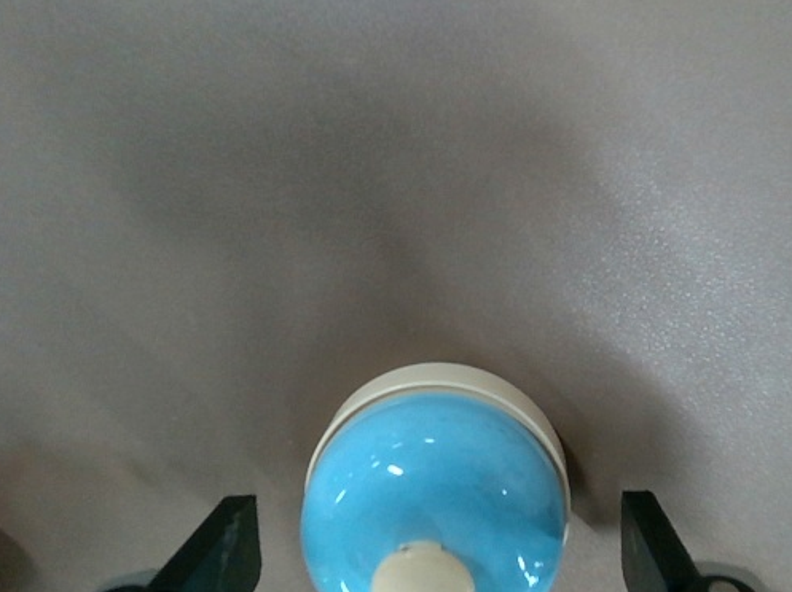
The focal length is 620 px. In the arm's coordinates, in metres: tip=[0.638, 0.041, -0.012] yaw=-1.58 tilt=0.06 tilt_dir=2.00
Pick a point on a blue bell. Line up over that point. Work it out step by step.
Blue bell: at (437, 540)
Where the gripper would land: (439, 503)
Error right in the picture ~ 0.005 m
Error up in the picture ~ 0.016 m (measured in the arm's xy plane; from this camera angle, the point appears below the landing spot)
Picture right, in the arm's axes = (cos(yaw), sin(yaw)) = (cos(-1.58), sin(-1.58)) = (-0.009, -1.000)
Picture up, in the arm's axes = (-sin(yaw), cos(yaw)) = (1.000, -0.009)
Move = error right * picture right + error up * picture up = 0.005 * (-0.009, -1.000) + 0.016 * (1.000, -0.009) = (0.016, -0.005) m
Target = tip + move = (0.638, 0.041) + (0.016, -0.005) = (0.654, 0.036) m
Length of the move = sqrt(0.016**2 + (-0.005)**2) = 0.017 m
Already lined up (within 0.02 m)? 0.017 < 0.02, so yes
